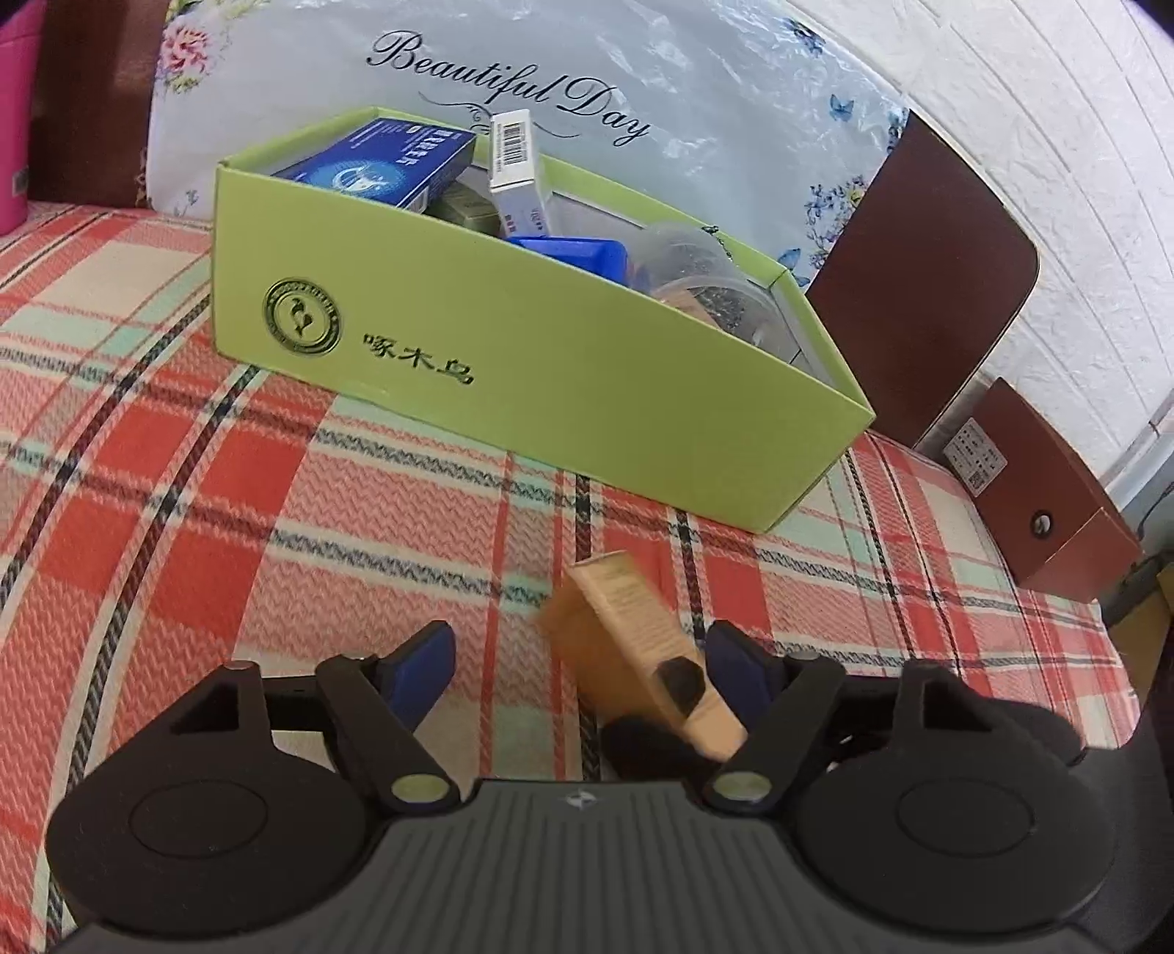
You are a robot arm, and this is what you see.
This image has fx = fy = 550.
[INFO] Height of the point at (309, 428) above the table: 0.0 centimeters
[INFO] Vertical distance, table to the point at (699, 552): 0.0 centimeters
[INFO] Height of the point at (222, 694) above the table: 5.9 centimeters
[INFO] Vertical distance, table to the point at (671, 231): 7.5 centimeters
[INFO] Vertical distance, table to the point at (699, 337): 8.3 centimeters
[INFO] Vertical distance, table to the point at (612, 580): 3.0 centimeters
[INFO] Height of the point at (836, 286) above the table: 8.5 centimeters
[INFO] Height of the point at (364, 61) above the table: 11.2 centimeters
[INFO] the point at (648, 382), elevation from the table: 5.7 centimeters
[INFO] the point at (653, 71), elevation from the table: 15.8 centimeters
